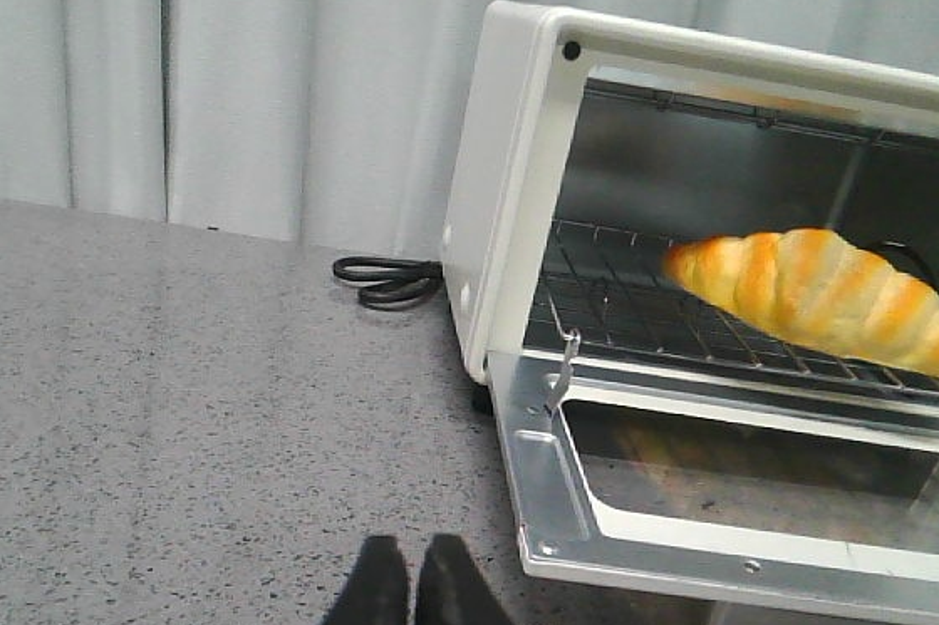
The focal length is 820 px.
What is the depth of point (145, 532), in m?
0.313
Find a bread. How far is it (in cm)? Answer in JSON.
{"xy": [815, 292], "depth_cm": 38.4}
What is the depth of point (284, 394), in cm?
43.2
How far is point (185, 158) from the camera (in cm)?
63.6
